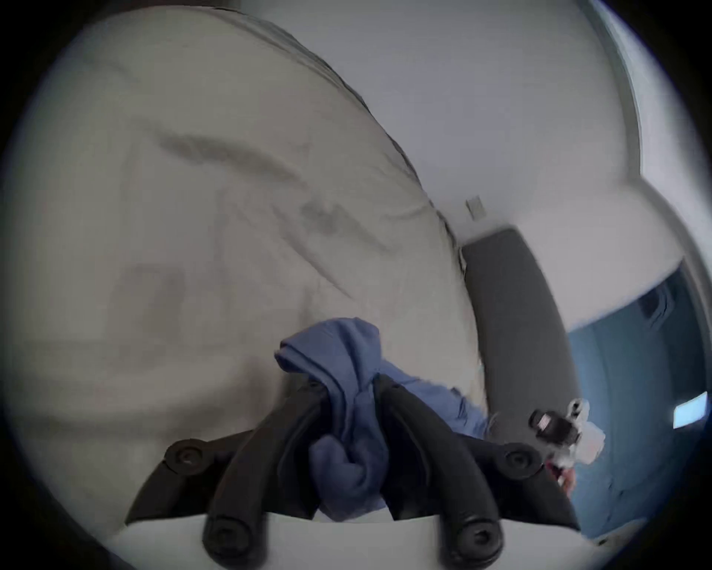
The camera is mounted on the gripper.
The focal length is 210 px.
Is the distance from the camera to the spot at <490, 168> greater than the distance to the spot at <287, 245>? Return a boolean. -> True
Tell me the distance between the camera and the spot at <351, 123>. No need to be exact. -> 493 mm
Report the depth value at the spot at <493, 311>. No need to be exact. -> 1041 mm
